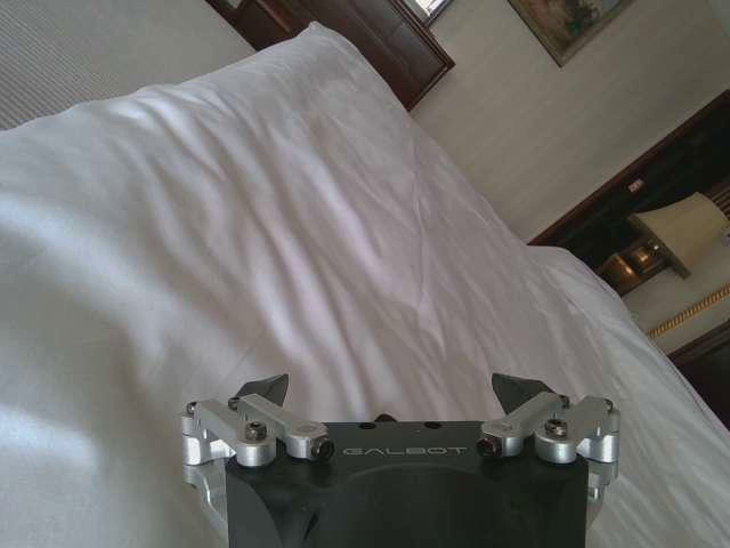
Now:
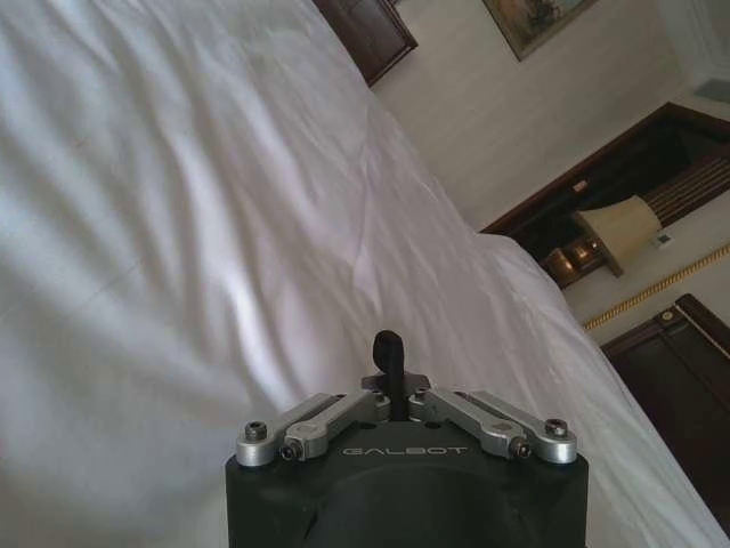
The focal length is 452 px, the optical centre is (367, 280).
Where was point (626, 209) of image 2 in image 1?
[688, 208]
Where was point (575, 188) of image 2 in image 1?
[630, 188]
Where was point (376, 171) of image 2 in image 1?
[427, 209]
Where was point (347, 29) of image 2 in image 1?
[384, 57]
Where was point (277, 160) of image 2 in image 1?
[344, 221]
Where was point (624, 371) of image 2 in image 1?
[700, 378]
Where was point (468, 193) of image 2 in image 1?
[516, 203]
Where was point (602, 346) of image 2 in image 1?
[671, 354]
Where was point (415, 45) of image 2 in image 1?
[452, 64]
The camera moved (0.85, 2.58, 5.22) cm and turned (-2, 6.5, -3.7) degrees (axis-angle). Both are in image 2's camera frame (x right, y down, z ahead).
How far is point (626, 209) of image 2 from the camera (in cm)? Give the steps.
Same point in image 1: (688, 208)
Lens distortion: small
Without the rotation = (688, 208) rotated by (2, -6.5, 3.7) degrees = (622, 215)
Parallax in y = 215 - 209 = 6 px, too small to triangulate
Depth by eye: about 234.5 cm
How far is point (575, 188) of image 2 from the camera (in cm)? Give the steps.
Same point in image 1: (630, 188)
Lens distortion: small
Without the rotation = (630, 188) rotated by (2, -6.5, 3.7) degrees = (572, 192)
Parallax in y = 192 - 188 = 4 px, too small to triangulate
Depth by eye: about 350.5 cm
